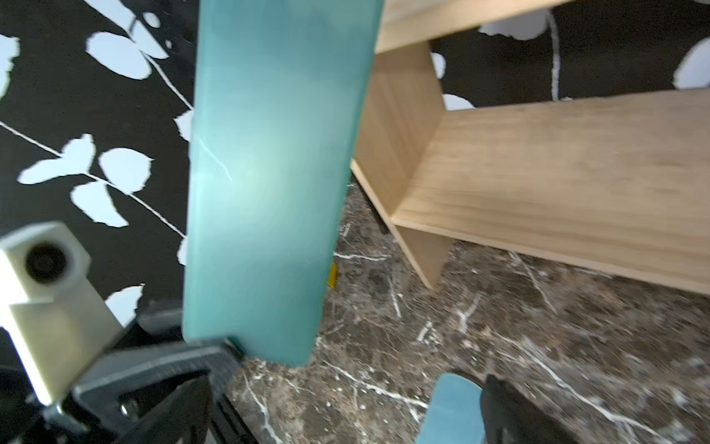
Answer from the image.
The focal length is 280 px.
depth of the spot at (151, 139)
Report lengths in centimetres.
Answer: 53.2 centimetres.
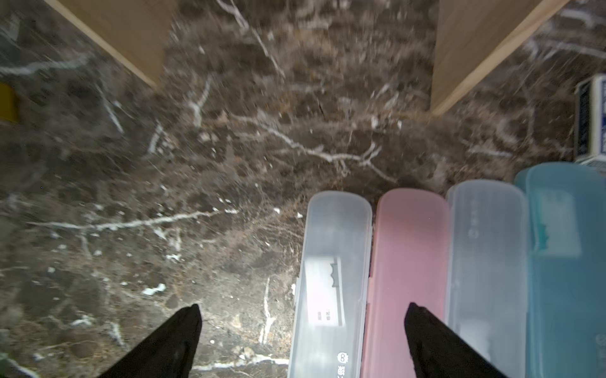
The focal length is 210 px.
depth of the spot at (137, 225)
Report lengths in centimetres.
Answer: 28.3 centimetres.
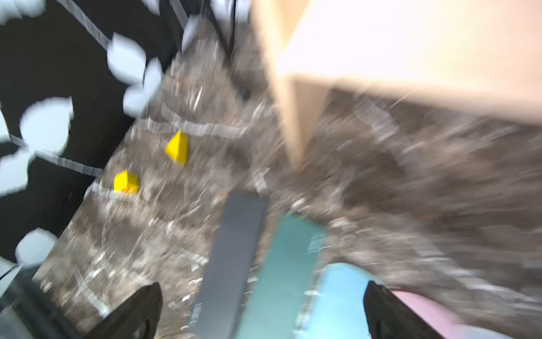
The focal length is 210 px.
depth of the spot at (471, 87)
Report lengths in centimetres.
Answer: 13.9 centimetres.
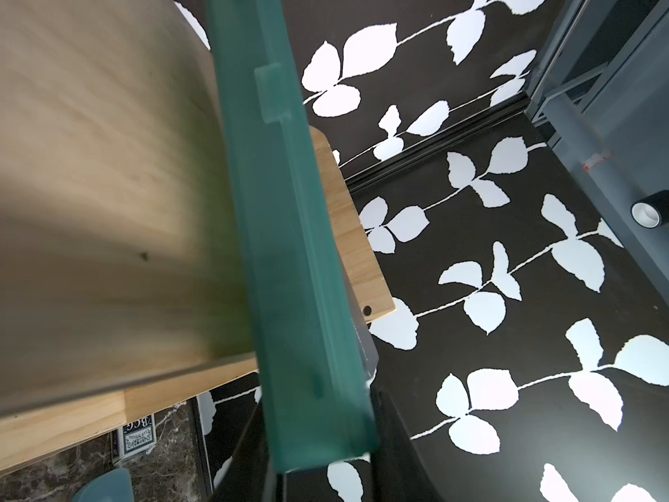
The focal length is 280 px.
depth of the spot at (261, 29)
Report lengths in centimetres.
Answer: 9.4 centimetres.
